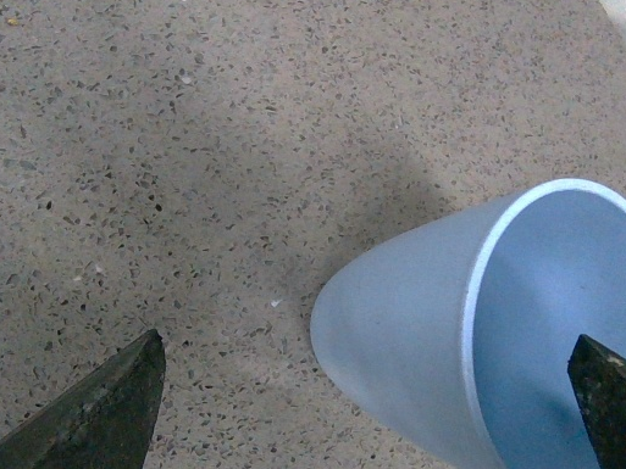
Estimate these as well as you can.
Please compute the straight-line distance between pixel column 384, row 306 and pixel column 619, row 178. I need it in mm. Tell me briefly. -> The real-world distance between pixel column 384, row 306 and pixel column 619, row 178 is approximately 246 mm.
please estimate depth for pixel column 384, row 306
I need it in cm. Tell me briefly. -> From the viewpoint of this photo, pixel column 384, row 306 is 12.8 cm away.
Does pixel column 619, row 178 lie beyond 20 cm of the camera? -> yes
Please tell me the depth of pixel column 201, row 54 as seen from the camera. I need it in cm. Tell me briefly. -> Pixel column 201, row 54 is at a depth of 19.3 cm.
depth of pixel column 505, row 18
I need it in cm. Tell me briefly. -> The z-distance from the camera to pixel column 505, row 18 is 27.4 cm.
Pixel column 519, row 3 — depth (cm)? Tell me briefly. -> Pixel column 519, row 3 sits 28.1 cm from the camera.
